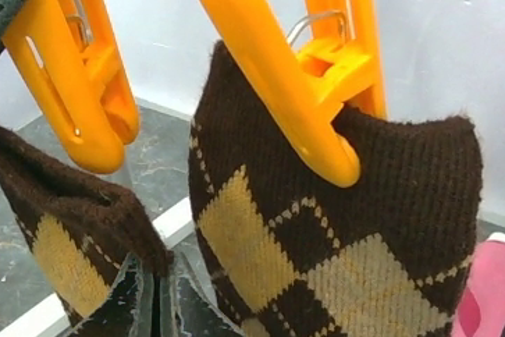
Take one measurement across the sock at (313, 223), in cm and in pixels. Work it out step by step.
True span ≈ 7.2 cm
Edges: (189, 185), (467, 270)
Span in pixels = sqrt((467 - 189)^2 + (270 - 185)^2) = 291 px
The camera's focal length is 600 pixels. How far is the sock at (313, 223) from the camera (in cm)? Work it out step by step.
Distance = focal length * true span / span in pixels = 600 * 7.2 / 291 = 14.8 cm
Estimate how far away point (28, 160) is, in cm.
14.4
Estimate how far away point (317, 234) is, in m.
0.141
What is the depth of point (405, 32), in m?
0.558
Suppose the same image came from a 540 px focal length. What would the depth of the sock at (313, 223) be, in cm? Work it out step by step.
Distance = focal length * true span / span in pixels = 540 * 7.2 / 291 = 13.4 cm
